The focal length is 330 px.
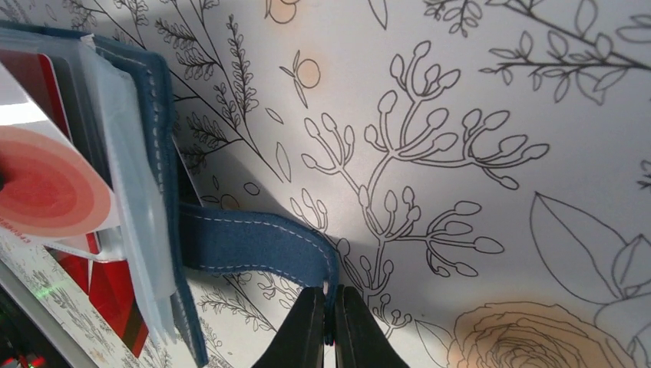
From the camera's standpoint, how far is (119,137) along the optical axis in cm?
8.6

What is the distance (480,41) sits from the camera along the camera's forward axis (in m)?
0.060

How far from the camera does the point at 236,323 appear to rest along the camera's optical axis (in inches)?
5.40

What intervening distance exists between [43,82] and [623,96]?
163 mm

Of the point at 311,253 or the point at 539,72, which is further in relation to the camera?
the point at 311,253

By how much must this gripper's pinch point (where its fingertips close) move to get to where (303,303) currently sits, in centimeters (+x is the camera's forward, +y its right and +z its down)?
(-1.6, -0.8, -0.6)

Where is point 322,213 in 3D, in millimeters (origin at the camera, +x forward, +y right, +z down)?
(93, -1, 8)

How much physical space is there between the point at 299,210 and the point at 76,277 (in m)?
0.210

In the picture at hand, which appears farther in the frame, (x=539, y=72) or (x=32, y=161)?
(x=32, y=161)

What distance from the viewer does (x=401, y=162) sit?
76mm

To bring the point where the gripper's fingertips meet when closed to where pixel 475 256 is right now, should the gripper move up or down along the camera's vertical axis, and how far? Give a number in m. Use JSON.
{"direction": "up", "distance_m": 0.018}

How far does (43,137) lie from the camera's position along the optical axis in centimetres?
10.8

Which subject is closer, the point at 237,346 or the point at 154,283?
the point at 154,283

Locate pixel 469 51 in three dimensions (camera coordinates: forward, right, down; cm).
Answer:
(6.2, 2.7, -2.5)

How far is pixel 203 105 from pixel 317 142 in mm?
42

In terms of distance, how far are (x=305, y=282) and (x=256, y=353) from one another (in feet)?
0.190

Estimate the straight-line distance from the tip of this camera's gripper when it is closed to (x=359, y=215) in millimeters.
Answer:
28

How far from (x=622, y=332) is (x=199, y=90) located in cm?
12.0

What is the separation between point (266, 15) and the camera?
3.17 inches

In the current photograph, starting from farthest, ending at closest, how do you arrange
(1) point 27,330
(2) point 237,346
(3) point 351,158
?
(1) point 27,330, (2) point 237,346, (3) point 351,158

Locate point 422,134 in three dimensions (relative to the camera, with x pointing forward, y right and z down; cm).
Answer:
(7.1, 2.1, -1.1)

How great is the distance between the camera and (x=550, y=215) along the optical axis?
6.4 cm

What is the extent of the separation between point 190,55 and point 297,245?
0.066m

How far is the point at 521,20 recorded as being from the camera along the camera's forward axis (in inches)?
2.21

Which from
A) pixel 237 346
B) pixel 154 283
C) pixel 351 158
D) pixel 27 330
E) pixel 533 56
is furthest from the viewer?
pixel 27 330

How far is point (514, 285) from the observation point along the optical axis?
0.238 ft

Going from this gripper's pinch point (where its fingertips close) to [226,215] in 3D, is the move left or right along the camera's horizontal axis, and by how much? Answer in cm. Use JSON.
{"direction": "left", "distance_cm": 3.5}
